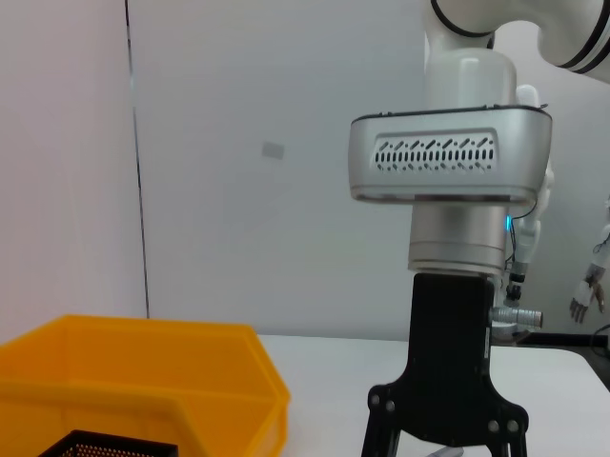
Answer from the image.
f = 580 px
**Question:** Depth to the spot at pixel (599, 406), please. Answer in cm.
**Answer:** 59.6

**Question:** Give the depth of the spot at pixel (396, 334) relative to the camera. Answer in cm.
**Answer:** 81.2

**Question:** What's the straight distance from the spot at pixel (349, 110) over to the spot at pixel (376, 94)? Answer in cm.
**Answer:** 4.1

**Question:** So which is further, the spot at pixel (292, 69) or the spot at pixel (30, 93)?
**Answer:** spot at pixel (292, 69)

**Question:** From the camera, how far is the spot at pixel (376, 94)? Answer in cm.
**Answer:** 76.3

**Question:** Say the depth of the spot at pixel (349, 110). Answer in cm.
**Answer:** 77.2

